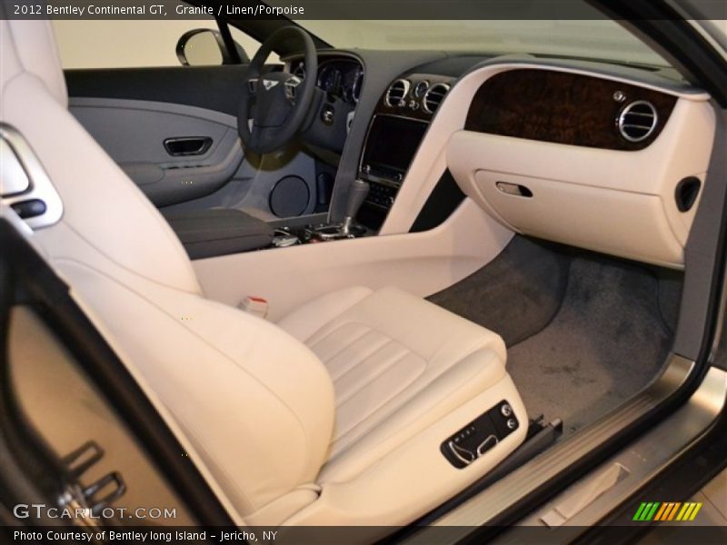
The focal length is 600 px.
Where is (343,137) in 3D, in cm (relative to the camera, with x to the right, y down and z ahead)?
(-7, -45, 201)

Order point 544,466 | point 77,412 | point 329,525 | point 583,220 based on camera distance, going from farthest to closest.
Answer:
1. point 583,220
2. point 544,466
3. point 329,525
4. point 77,412

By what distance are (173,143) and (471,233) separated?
1.19 meters

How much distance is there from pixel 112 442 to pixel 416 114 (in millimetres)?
1396

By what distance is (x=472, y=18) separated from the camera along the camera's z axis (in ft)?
10.1

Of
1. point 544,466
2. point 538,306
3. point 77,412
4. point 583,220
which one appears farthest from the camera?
point 538,306

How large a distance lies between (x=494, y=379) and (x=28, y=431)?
0.77 metres

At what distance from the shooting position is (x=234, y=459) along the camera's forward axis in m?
0.75

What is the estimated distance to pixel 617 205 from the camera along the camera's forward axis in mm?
1405

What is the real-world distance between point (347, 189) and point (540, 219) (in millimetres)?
613

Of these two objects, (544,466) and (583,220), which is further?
(583,220)

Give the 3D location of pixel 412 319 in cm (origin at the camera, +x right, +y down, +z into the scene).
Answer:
(10, 10, 127)

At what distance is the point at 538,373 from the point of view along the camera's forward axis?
1752 millimetres

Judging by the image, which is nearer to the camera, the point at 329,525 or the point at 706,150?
the point at 329,525

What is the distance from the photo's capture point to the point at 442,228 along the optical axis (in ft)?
6.02

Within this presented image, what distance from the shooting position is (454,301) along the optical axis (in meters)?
1.90

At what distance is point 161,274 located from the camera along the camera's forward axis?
2.19ft

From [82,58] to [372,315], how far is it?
1641 mm

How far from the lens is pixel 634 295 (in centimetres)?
196

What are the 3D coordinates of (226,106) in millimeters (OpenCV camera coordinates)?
(-540, -655, 2375)

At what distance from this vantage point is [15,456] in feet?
1.82

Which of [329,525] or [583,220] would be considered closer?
[329,525]

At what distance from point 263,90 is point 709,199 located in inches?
48.8
